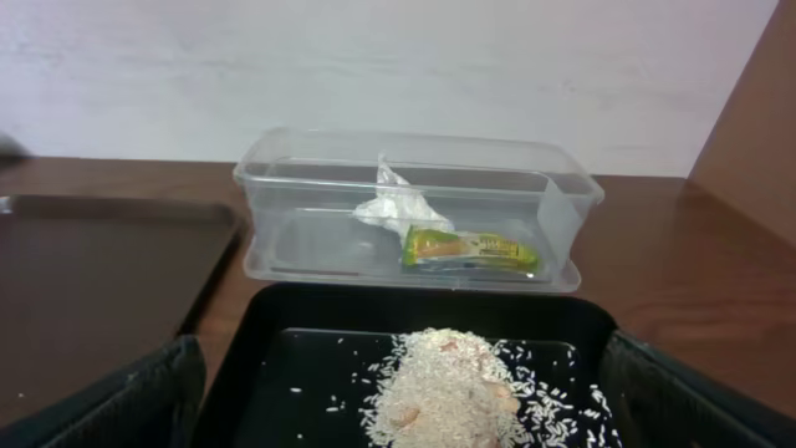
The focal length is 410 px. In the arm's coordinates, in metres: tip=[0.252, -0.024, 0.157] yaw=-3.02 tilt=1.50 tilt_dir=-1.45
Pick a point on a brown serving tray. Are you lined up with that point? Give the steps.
Brown serving tray: pixel (112, 261)
Where the gripper would land if lowered vertically: below the image
Offset right in the image ~ -0.267 m
Offset up in the image ~ 0.249 m
Image right, in the arm's axes = (cos(yaw), sin(yaw)) = (cos(-3.02), sin(-3.02)) = (-0.993, -0.121)
Image up, in the arm's axes = (-sin(yaw), cos(yaw)) = (0.121, -0.993)
Move = offset right * image right + offset up * image up = -0.267 * (-0.993, -0.121) + 0.249 * (0.121, -0.993) = (0.295, -0.215) m
New position = tip + move = (0.252, -0.024) + (0.295, -0.215) = (0.547, -0.239) m
Length of the move = sqrt(0.295**2 + (-0.215)**2) = 0.365 m
Lined up (within 0.02 m)? 0.365 >= 0.02, so no
